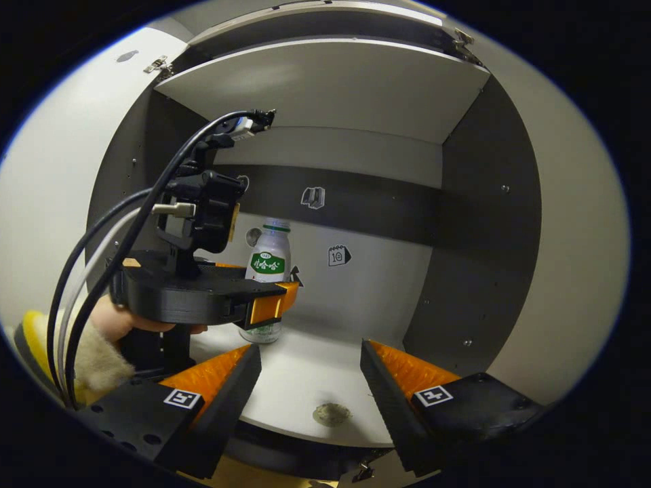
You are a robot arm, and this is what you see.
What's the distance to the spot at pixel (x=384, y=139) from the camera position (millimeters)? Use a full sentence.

The estimated depth of the spot at pixel (x=384, y=139) from the camera is 352 mm.

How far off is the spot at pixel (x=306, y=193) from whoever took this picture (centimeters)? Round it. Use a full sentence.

The spot at pixel (x=306, y=193) has a depth from the camera of 37 cm.

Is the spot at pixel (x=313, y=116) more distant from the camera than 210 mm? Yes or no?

yes

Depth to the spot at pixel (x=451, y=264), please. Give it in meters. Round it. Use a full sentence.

The distance between the lens and the spot at pixel (x=451, y=264) is 0.25 m.

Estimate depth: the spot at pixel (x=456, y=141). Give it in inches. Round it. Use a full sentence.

The camera sees the spot at pixel (x=456, y=141) at a depth of 10 in.

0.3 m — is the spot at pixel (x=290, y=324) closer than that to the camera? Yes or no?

no

